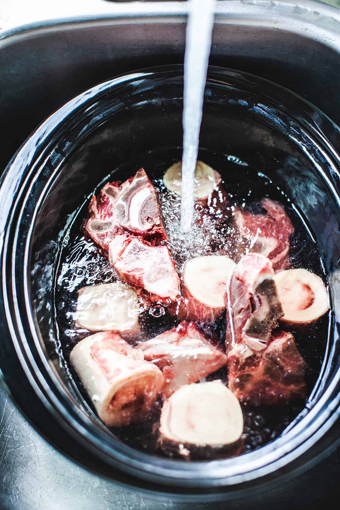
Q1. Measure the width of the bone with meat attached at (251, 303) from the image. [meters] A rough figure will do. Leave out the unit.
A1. 0.04

